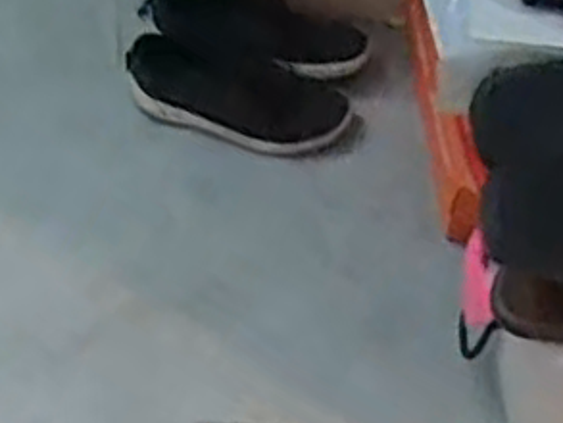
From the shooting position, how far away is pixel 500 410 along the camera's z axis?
1.14m

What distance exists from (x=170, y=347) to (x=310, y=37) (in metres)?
0.40

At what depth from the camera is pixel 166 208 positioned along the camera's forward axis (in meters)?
1.27

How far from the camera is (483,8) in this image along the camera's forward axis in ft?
3.32

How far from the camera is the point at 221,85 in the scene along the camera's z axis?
52.52 inches

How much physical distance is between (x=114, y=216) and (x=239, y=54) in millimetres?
242

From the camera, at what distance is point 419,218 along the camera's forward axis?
4.227 feet

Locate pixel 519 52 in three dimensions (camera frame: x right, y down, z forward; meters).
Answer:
(0.208, -0.138, 0.992)

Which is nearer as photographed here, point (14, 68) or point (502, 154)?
point (502, 154)

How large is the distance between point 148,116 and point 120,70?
0.07m

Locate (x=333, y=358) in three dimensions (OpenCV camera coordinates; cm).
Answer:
(5.6, 15.8, 121.1)

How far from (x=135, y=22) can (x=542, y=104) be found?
1.889 feet

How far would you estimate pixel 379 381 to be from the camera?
1202 mm

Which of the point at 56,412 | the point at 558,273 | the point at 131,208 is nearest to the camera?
the point at 558,273

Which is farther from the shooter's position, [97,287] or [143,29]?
[143,29]

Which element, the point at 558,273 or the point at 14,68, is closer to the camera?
the point at 558,273

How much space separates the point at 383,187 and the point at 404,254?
0.09m

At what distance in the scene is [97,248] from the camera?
1.25m

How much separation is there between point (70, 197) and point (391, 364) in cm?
40.4

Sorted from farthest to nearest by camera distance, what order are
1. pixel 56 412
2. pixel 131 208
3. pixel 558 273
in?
pixel 131 208
pixel 56 412
pixel 558 273

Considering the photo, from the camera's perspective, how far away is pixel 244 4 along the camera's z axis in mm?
1333

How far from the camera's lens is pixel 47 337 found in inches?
46.54

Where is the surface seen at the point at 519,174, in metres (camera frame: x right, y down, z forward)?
(0.202, -0.032, 0.958)
